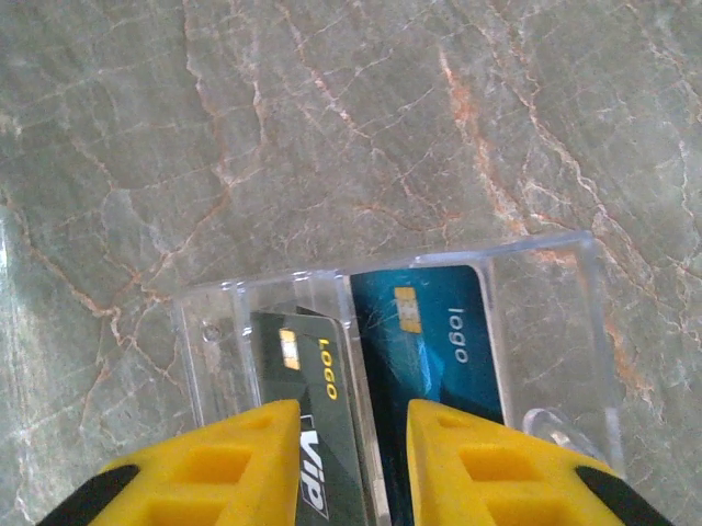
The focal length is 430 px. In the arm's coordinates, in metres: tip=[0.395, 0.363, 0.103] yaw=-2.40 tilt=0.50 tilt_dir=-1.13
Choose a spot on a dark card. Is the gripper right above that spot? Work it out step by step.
Dark card: pixel (324, 384)
Going straight down, the gripper lands at: (352, 409)
Offset right in the picture ~ -0.006 m
Offset up in the picture ~ 0.004 m
Picture right, in the arm's axes = (cos(yaw), sin(yaw)) = (cos(-2.40), sin(-2.40)) = (-0.737, -0.675)
Picture up, in the arm's axes = (-sin(yaw), cos(yaw)) = (0.675, -0.737)
Move = offset right * picture right + offset up * picture up = -0.006 * (-0.737, -0.675) + 0.004 * (0.675, -0.737) = (0.007, 0.001) m
Target = tip + move = (0.395, 0.363) + (0.007, 0.001) = (0.402, 0.364) m
Length of the move = sqrt(0.007**2 + 0.001**2) = 0.007 m
Lined up (within 0.02 m)? 0.007 < 0.02, so yes
